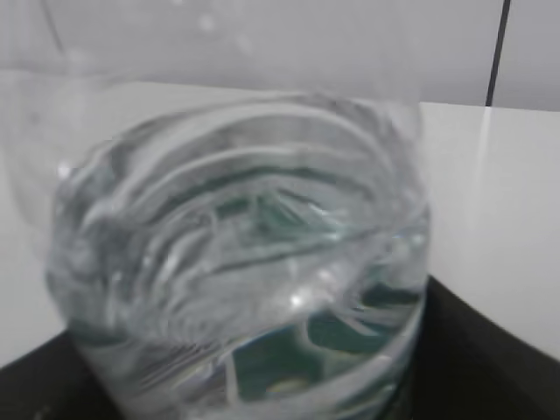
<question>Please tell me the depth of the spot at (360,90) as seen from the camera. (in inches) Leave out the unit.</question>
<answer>13.8</answer>
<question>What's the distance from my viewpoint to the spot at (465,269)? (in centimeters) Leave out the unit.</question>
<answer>17.9</answer>
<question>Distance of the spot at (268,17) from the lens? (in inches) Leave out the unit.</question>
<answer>14.0</answer>
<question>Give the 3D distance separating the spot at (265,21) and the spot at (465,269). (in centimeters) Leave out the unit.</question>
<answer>26.6</answer>
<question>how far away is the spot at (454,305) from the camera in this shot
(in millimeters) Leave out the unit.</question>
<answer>91</answer>
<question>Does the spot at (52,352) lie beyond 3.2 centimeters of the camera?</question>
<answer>yep</answer>
